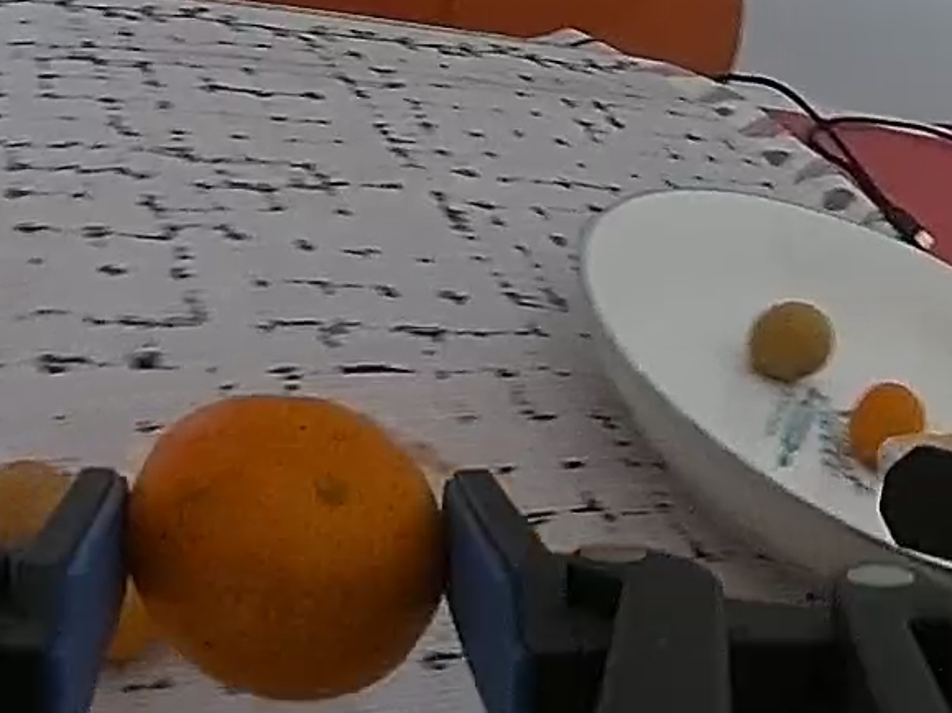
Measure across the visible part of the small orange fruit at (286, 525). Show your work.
True size ≈ 3.5 cm
Edge pixels: (286, 398), (286, 697)
Size in the image = 697 − 398 = 299 px
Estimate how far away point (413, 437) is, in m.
0.31
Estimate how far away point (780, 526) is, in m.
0.27
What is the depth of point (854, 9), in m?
1.18
